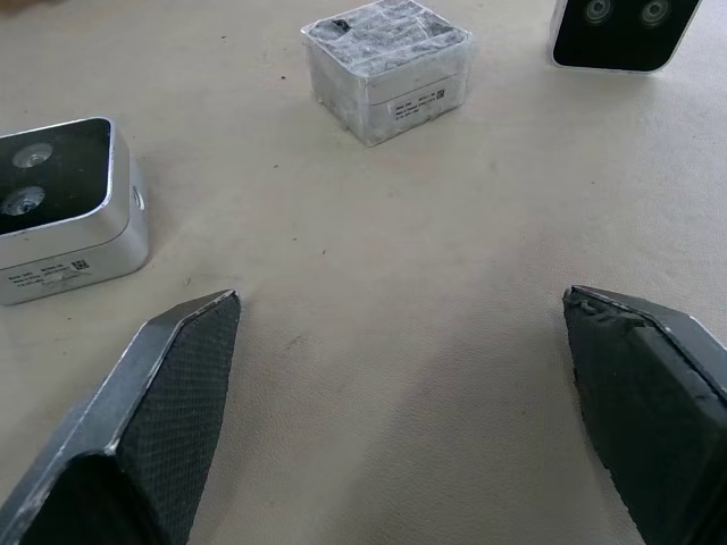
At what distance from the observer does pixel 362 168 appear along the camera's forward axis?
0.469 feet

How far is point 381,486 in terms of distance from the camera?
3.37 inches

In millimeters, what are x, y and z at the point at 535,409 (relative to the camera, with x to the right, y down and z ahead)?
(37, 29, 93)

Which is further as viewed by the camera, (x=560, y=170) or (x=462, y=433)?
(x=560, y=170)

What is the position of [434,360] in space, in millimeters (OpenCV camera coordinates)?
(17, 20, 100)

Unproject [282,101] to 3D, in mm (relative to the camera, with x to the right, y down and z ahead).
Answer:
(-29, -64, 169)

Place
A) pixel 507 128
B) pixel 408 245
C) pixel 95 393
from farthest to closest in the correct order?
pixel 507 128 → pixel 408 245 → pixel 95 393

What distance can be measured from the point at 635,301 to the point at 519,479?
40 millimetres

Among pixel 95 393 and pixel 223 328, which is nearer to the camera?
pixel 95 393

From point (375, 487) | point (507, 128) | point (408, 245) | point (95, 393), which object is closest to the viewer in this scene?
point (95, 393)

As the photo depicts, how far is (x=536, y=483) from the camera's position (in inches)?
3.33

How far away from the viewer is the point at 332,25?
5.89 inches

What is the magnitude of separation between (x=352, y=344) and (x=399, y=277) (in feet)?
0.073

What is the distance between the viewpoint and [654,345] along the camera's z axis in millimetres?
67

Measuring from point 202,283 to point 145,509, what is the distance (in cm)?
6.6

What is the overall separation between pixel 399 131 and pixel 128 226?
89 millimetres

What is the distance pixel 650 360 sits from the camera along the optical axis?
67 mm

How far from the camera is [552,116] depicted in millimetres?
155

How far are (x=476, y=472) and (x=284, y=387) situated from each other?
0.043 m

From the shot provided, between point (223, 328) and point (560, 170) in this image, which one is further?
point (560, 170)

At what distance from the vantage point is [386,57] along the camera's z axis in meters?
0.136

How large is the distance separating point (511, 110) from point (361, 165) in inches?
2.33

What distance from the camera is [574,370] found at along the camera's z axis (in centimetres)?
9.7
